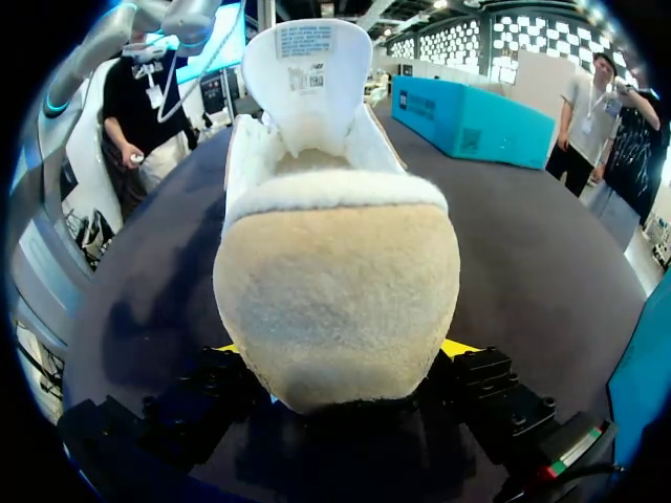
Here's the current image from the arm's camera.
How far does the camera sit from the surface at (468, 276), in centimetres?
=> 16.5 centimetres.
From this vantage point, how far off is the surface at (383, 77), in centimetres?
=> 222.0 centimetres.
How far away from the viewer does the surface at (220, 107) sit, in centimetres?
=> 308.7 centimetres.
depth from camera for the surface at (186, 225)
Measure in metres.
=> 0.228 metres.
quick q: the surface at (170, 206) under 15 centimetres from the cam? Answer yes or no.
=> No.
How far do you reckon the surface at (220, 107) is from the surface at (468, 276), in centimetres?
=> 500.2 centimetres.
